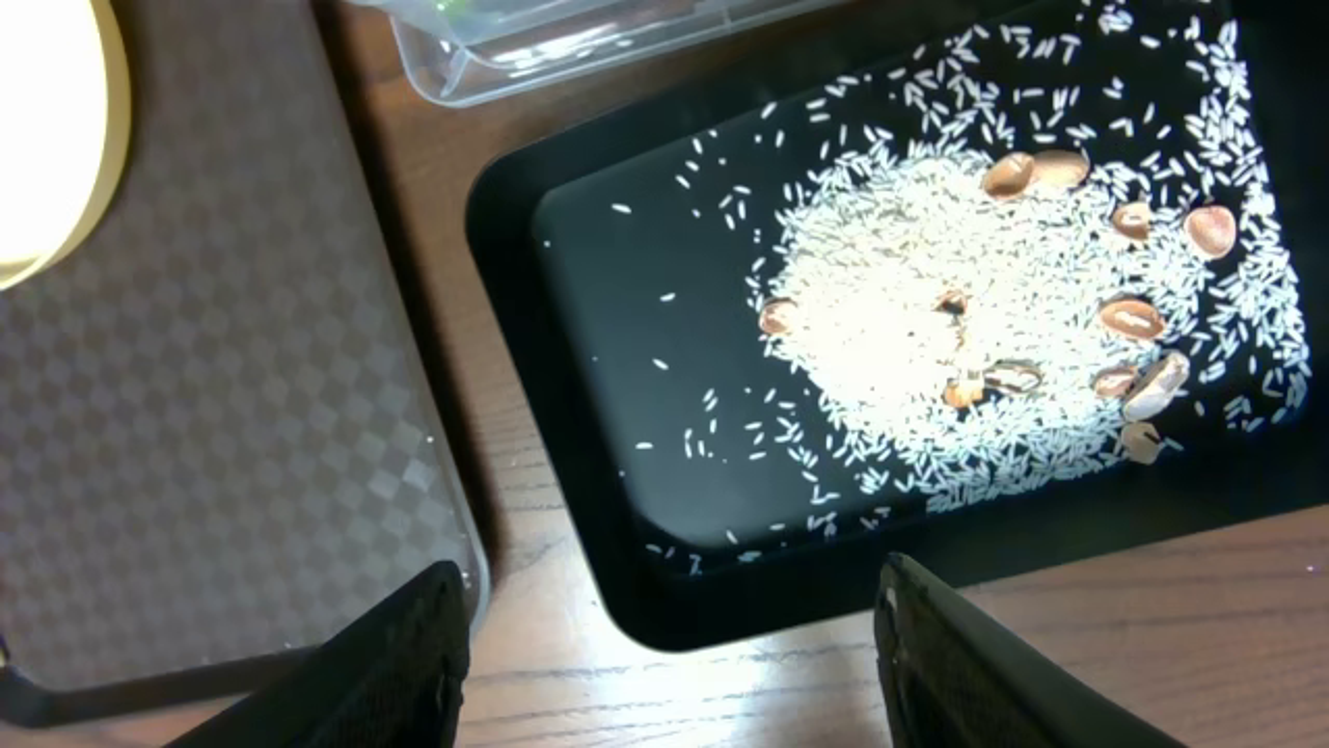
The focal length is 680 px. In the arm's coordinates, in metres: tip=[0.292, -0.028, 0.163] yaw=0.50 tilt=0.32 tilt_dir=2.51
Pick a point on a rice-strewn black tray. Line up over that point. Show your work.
Rice-strewn black tray: at (615, 287)
Spot straight below the gripper: (722, 398)
Error right in the image ≈ -0.042 m
Error up in the image ≈ 0.042 m
Image right, in the arm's axes = (cos(yaw), sin(yaw)) = (cos(0.50), sin(0.50)) = (0.878, 0.479)
Image up, in the arm's axes = (-sin(yaw), cos(yaw)) = (-0.479, 0.878)
Move = error right * image right + error up * image up = -0.042 * (0.878, 0.479) + 0.042 * (-0.479, 0.878) = (-0.057, 0.017) m
Goal = tip + move = (0.292, -0.028) + (-0.057, 0.017) = (0.235, -0.011) m
Length of the move = sqrt((-0.057)^2 + 0.017^2) = 0.059 m
Already lined up (within 0.02 m)? 0.059 >= 0.02, so no
